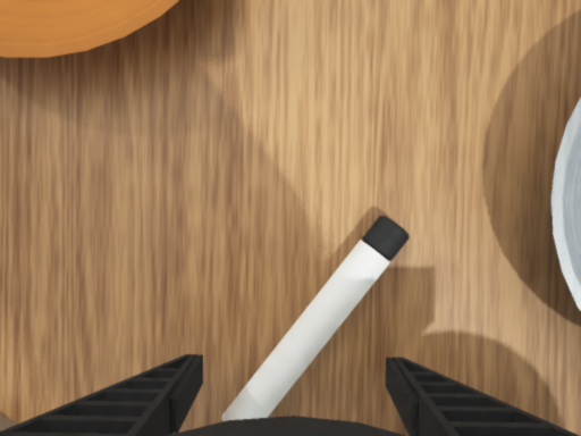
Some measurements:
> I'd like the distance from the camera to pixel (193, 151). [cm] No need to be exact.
about 15 cm
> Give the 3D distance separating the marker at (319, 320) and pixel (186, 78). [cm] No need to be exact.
about 10 cm
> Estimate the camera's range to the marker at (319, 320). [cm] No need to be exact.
about 14 cm
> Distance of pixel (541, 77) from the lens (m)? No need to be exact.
about 0.15 m
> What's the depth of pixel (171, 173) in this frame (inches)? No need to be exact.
about 6 in
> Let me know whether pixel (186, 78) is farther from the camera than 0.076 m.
yep
